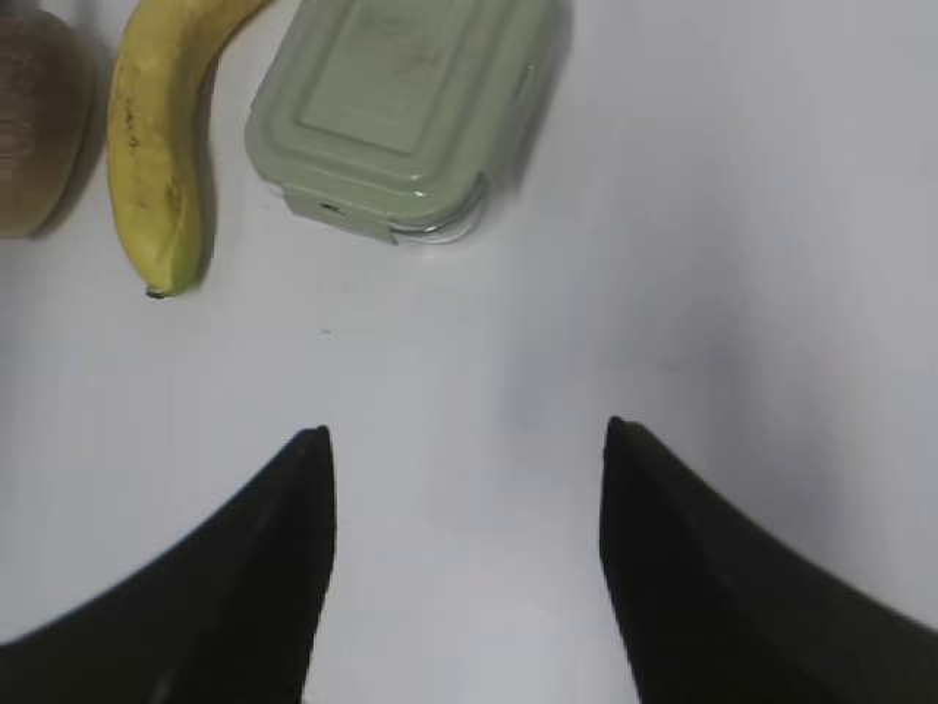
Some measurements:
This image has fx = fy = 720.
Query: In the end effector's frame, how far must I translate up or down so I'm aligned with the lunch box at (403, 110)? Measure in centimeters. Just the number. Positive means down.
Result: -3.3
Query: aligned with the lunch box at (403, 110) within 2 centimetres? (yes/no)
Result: no
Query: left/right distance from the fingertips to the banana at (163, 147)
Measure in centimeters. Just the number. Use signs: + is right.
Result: -13.2
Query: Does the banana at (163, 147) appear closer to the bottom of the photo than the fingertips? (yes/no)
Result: no
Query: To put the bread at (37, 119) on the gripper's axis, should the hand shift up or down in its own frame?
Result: up
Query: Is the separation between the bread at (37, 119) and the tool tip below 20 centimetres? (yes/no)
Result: no
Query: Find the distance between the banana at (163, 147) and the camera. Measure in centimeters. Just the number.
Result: 32.8
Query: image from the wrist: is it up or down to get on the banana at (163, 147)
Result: up
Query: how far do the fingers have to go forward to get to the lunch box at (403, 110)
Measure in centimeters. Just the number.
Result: 19.1
